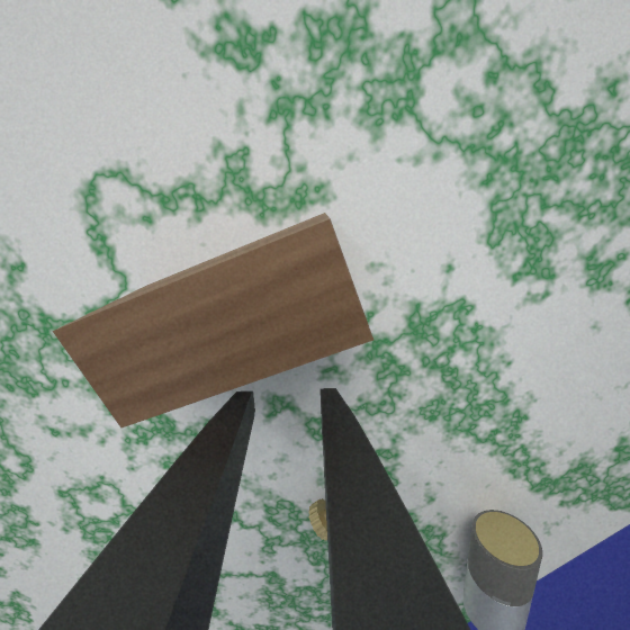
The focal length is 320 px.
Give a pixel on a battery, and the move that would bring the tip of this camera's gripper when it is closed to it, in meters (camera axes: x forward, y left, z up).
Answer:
(501, 572), offset (0.048, -0.104, -0.100)

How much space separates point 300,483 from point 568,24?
9.16 inches

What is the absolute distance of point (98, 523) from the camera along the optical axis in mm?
196

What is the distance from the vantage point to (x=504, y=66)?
119 millimetres

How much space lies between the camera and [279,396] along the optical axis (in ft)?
0.543

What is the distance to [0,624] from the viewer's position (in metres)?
0.228

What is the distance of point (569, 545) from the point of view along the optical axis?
0.200 m

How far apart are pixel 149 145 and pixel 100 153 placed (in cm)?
2.0

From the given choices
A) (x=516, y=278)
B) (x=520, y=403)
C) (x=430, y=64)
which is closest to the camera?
(x=430, y=64)

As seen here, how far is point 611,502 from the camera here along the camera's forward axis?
0.618 feet

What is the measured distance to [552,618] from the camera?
3.863 ft

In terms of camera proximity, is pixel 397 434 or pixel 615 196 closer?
pixel 615 196

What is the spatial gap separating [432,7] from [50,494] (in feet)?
0.978

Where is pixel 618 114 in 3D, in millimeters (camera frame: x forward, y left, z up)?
(124, -116, 77)

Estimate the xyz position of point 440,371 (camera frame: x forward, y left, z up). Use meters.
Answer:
(0.160, -0.062, -0.028)

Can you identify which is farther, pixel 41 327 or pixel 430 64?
pixel 41 327

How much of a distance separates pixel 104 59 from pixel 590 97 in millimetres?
182

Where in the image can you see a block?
[221,324]

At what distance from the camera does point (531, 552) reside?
166 millimetres
